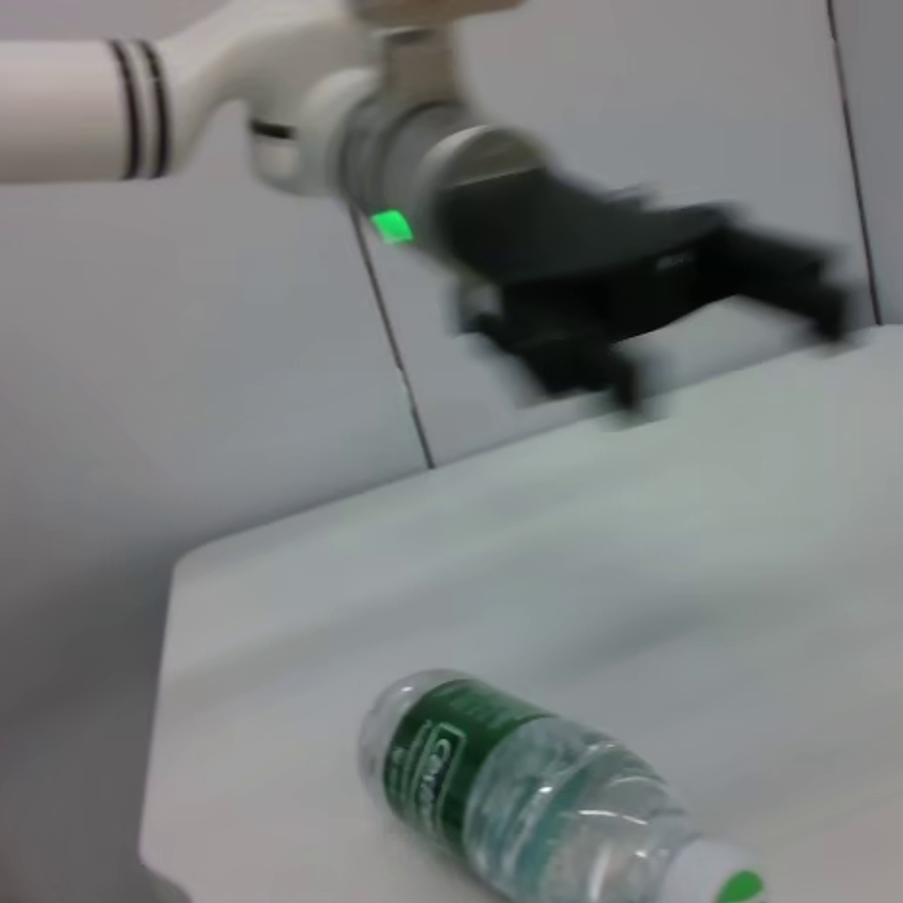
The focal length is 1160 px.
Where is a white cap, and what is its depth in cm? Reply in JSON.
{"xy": [712, 882], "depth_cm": 33.6}
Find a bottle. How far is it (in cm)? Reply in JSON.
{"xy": [541, 801], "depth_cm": 37.4}
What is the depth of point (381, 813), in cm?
48.3
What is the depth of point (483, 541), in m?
0.738
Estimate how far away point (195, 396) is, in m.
0.838
